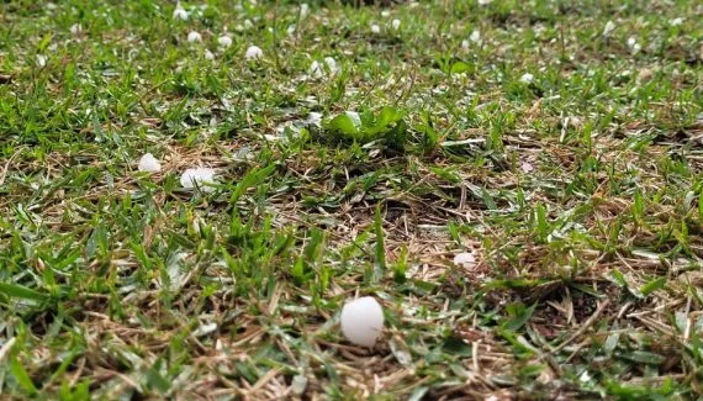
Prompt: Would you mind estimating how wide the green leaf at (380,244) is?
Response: 0.3 centimetres

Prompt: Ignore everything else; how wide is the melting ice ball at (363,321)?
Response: 1.5 centimetres

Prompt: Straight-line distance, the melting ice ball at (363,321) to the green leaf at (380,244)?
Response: 6.3 centimetres

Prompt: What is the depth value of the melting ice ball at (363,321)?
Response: 41.6 centimetres

